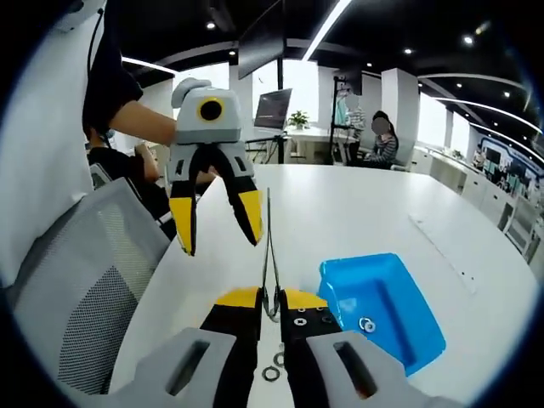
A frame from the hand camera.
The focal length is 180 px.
* **the spot at pixel (290, 213) z distance from camera:** 41.0 cm
* **the spot at pixel (193, 211) z distance from camera:** 13.8 cm
* **the spot at pixel (184, 286) z distance from camera:** 22.3 cm
* **the spot at pixel (304, 224) z distance from camera:** 37.2 cm
* **the spot at pixel (382, 276) z distance from camera:** 21.8 cm
* **the spot at pixel (395, 282) z distance from camera:** 19.2 cm
* **the spot at pixel (184, 76) depth:** 339.6 cm
